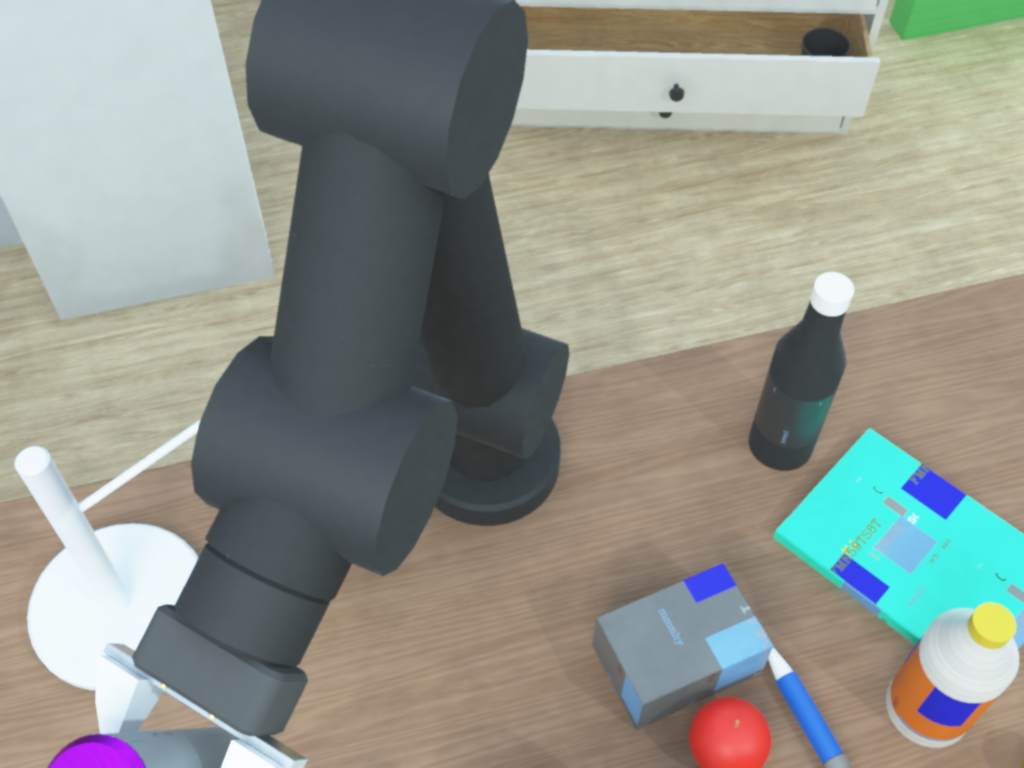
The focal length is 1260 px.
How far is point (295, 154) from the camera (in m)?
2.410
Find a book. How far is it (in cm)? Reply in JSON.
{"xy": [906, 540], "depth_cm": 109.8}
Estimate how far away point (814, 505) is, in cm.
111.7
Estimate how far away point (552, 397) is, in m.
1.049
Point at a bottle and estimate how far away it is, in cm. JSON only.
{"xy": [954, 674], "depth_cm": 91.2}
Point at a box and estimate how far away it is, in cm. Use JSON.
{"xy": [680, 645], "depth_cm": 99.4}
